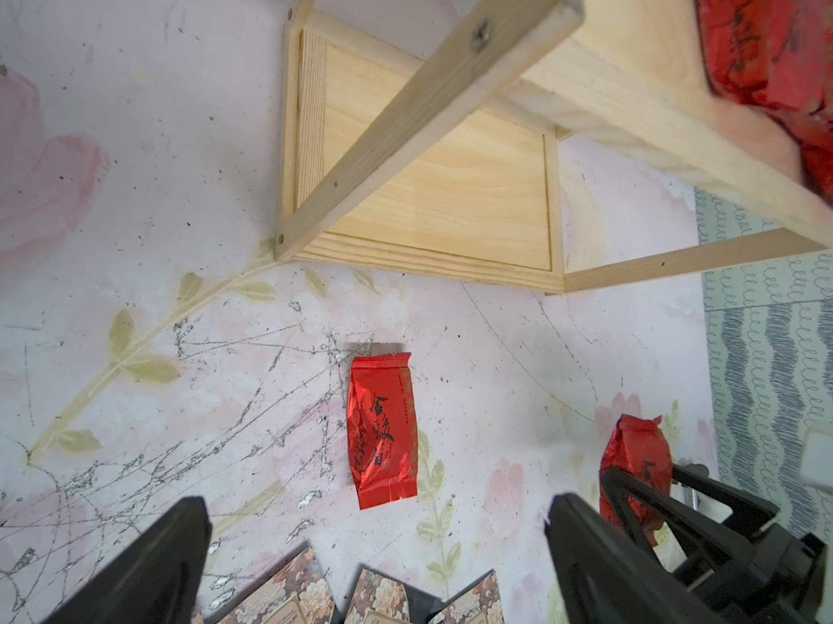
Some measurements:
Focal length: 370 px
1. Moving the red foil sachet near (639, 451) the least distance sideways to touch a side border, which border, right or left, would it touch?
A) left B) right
B
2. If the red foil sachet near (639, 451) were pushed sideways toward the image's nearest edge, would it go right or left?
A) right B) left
A
